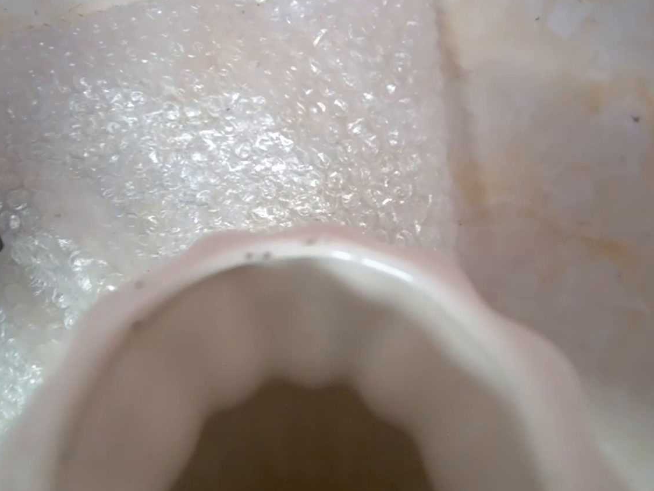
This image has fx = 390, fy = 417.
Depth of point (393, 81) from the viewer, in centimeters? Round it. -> About 18 centimeters
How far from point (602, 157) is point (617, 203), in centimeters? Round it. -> About 2 centimeters
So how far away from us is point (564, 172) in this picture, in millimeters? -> About 169 millimeters
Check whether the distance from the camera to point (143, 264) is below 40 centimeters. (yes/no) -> Yes
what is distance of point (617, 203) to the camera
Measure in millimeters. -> About 166 millimeters
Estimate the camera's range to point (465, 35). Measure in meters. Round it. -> About 0.18 meters
